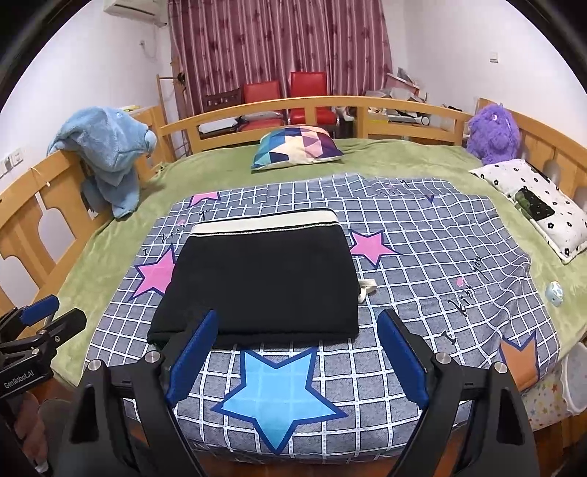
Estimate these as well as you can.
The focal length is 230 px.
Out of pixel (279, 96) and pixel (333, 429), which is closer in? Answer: pixel (333, 429)
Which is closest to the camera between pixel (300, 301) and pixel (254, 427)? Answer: pixel (254, 427)
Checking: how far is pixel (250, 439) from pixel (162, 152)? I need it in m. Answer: roughly 1.367 m
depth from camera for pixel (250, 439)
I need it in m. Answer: roughly 0.207 m
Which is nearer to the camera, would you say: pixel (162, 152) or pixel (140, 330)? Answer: pixel (140, 330)
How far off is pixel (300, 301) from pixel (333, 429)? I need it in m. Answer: roughly 0.185 m
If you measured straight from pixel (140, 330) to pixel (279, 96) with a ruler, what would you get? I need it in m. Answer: roughly 2.271 m
